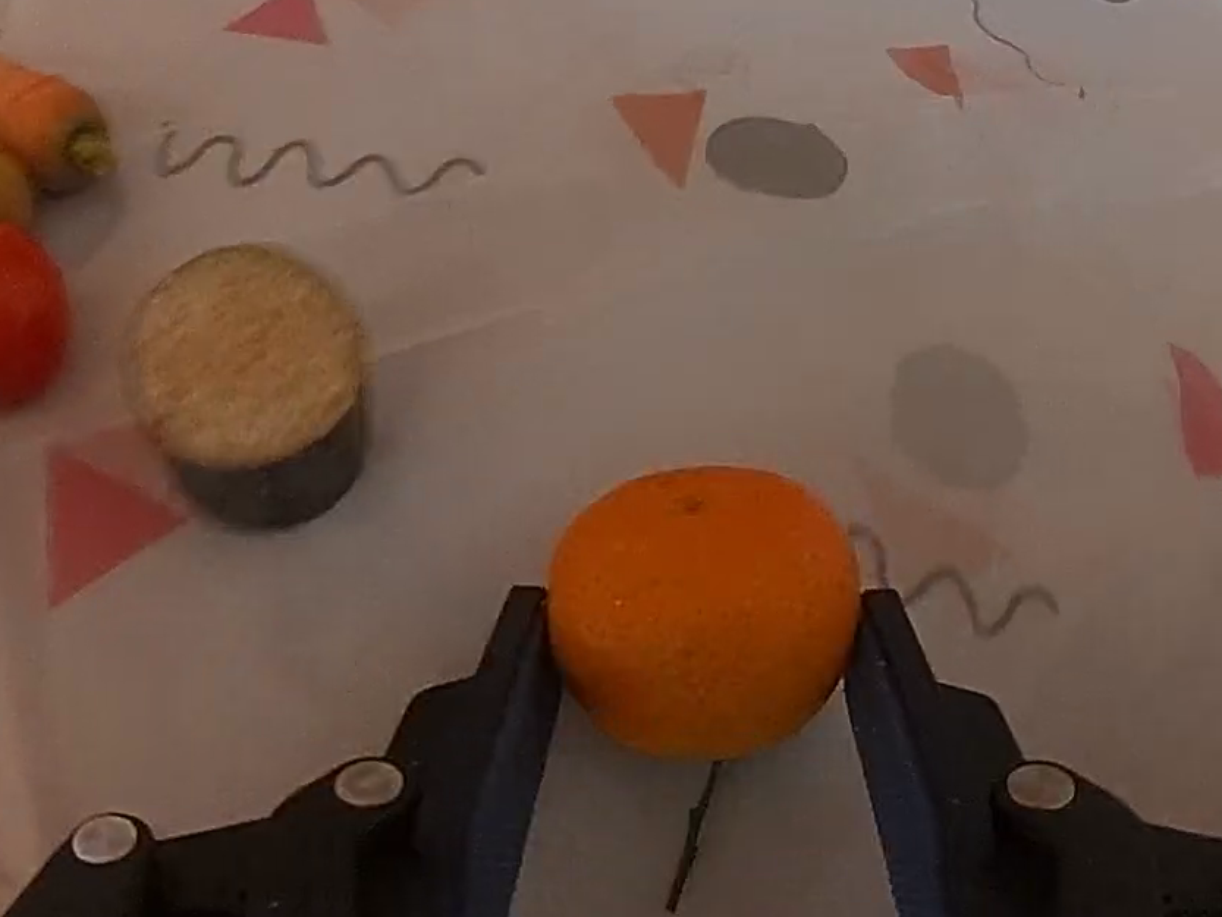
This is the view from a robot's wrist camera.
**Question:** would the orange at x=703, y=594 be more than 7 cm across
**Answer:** No

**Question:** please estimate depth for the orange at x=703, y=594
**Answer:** ~10.3 cm

